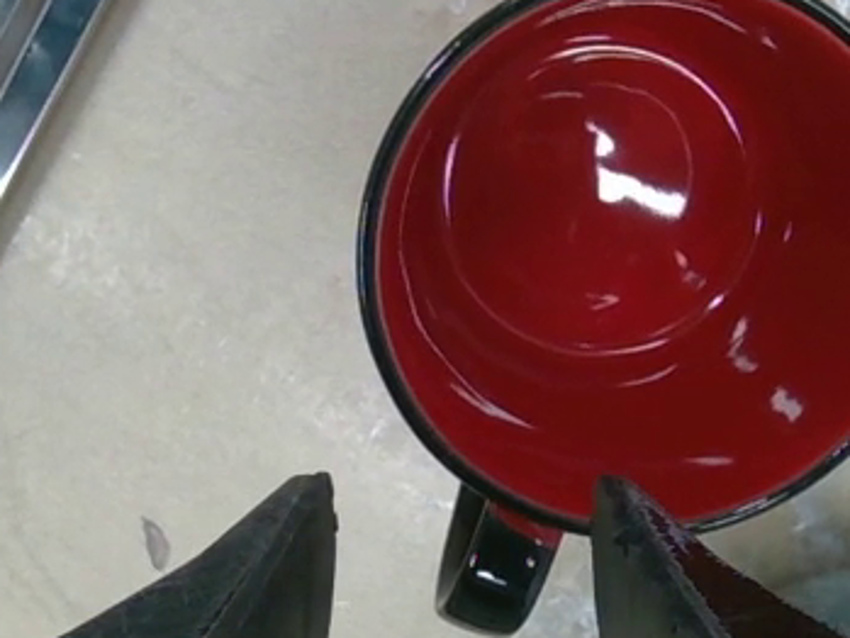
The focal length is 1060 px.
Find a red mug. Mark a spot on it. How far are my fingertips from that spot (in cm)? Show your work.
Where the fingertips would meet: at (456, 560), depth ≈ 14.8 cm
Red mug: at (653, 225), depth ≈ 22.5 cm
Ahead = object depth − fingertip depth = 22.5 − 14.8 = 7.7 cm
Right of the fingertips ≈ 4.1 cm
Down from the fingertips ≈ -5.7 cm
Total distance = √(ahead² + right² + down²) = √(7.7² + 4.1² + (-5.7)²) = 10.4 cm
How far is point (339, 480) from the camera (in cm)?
26.2
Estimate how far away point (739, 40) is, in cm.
17.6
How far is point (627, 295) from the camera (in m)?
0.23
